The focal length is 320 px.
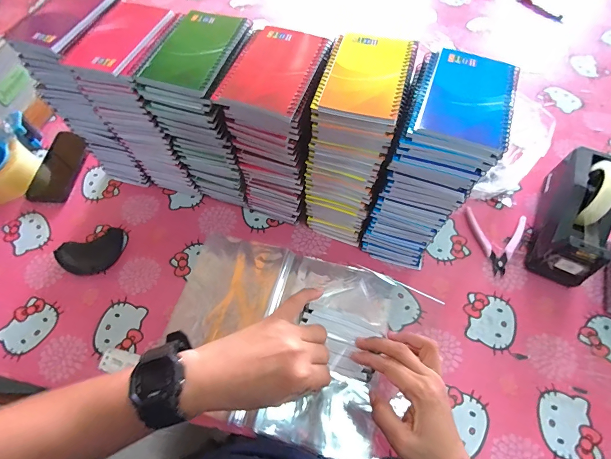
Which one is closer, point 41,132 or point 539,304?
point 539,304

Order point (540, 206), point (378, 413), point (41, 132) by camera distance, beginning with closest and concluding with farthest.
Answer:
1. point (378, 413)
2. point (540, 206)
3. point (41, 132)

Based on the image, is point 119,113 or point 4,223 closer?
point 119,113

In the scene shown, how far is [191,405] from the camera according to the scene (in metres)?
0.247

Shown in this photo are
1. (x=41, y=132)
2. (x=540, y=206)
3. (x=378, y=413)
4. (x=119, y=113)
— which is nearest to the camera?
(x=378, y=413)

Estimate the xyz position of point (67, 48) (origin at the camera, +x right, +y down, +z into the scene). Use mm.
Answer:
(-295, -223, 401)

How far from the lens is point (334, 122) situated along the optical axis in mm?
348

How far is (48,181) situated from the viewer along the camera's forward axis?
0.649 metres

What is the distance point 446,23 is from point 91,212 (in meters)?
0.955

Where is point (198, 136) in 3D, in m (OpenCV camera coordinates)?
(-0.143, -0.124, 0.432)

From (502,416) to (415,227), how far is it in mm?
275

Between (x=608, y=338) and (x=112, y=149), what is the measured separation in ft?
2.724

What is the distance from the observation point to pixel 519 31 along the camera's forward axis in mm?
812

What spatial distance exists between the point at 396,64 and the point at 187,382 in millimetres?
371

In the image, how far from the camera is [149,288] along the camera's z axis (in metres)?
0.526

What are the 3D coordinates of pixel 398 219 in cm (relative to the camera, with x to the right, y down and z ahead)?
(13.0, -1.4, 45.1)

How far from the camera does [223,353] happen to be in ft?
0.868

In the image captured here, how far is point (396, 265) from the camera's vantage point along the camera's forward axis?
1.767 ft

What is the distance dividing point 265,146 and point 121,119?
0.694 feet

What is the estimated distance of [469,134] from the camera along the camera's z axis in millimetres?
313

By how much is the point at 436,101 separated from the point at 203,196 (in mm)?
426

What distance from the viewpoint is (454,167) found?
0.338 metres
